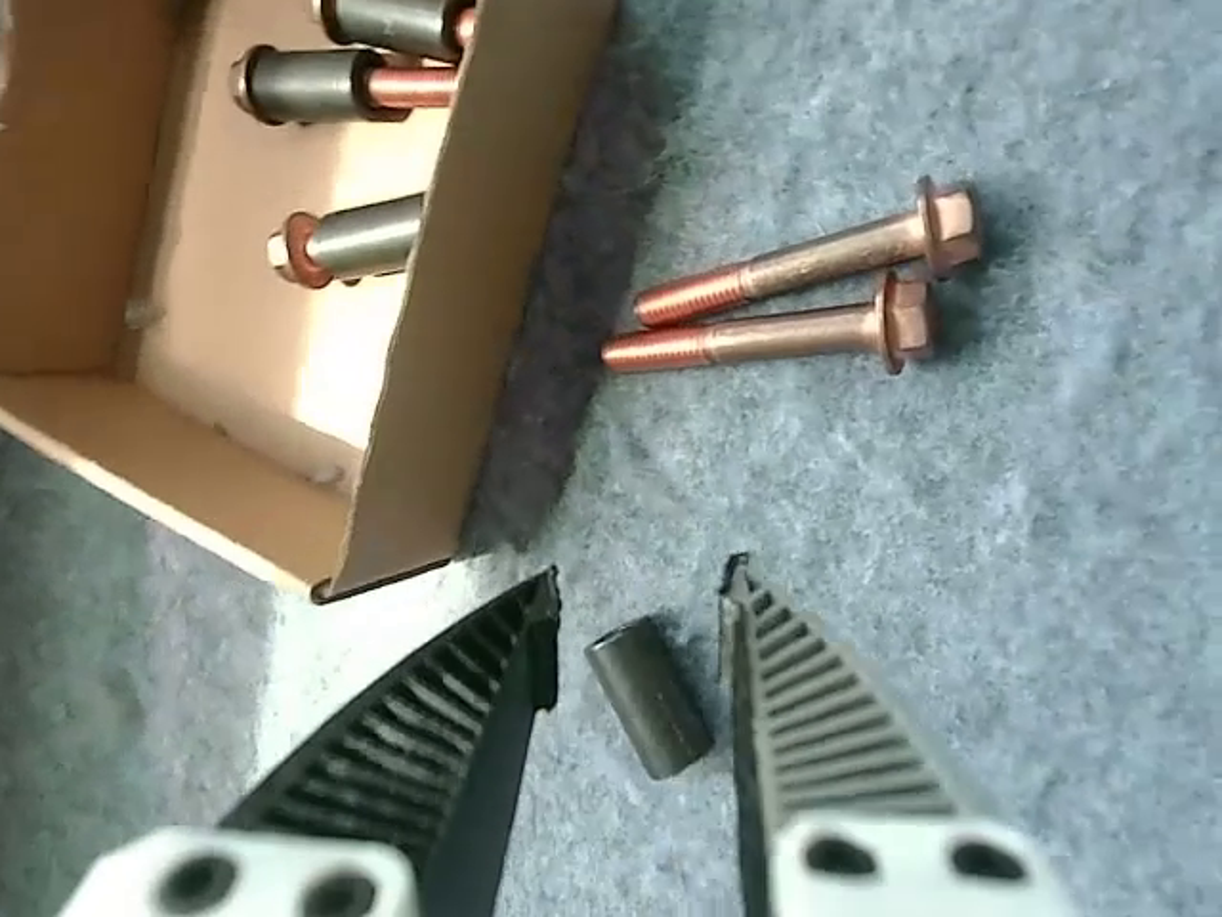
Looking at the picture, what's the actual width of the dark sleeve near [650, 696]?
0.7 in

